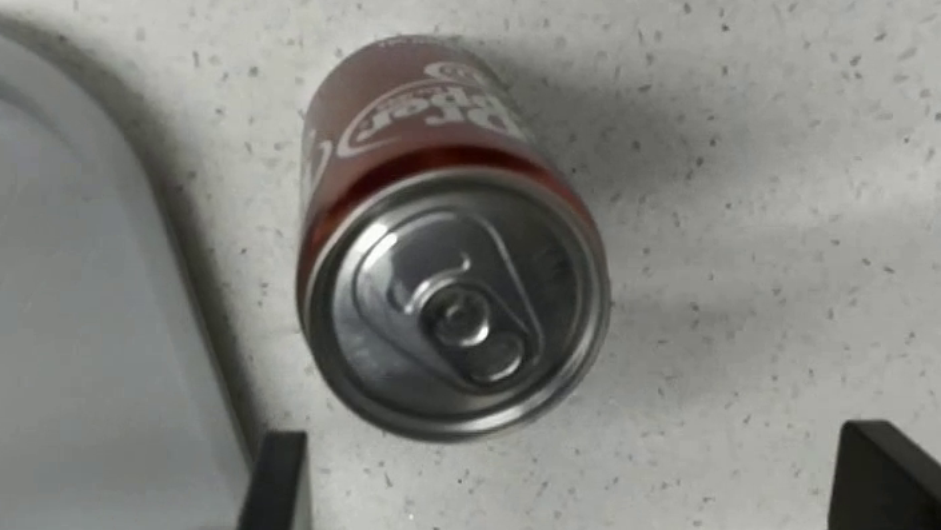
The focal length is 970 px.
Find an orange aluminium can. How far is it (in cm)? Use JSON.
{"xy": [454, 287], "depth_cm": 16.0}
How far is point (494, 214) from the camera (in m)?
0.155
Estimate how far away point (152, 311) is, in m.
0.278
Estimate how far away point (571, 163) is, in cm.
26.7
